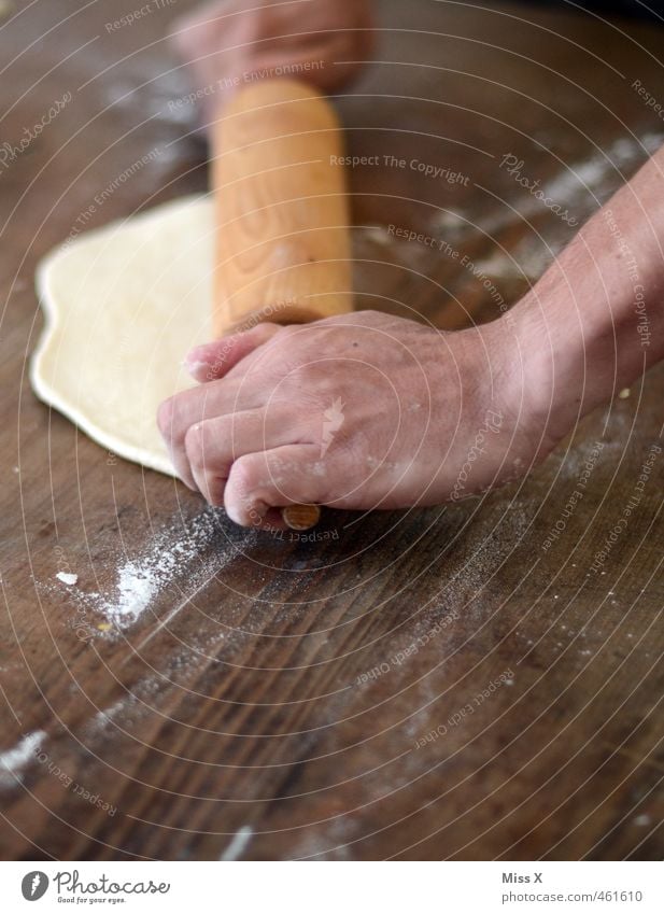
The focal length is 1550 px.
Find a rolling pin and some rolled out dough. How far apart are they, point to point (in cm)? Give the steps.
Rolling pin: at (279, 218), depth ≈ 73.0 cm
Rolled out dough: at (125, 323), depth ≈ 74.1 cm
Offset across the image ≈ 8.8 cm
Depth offset = 74.1 − 73.0 = 1.1 cm
Total distance = √(offset across the image² + depth offset²) = √(8.8² + 1.1²) = 8.9 cm
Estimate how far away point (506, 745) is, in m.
0.57
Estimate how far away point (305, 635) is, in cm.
60.3
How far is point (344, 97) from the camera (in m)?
0.92
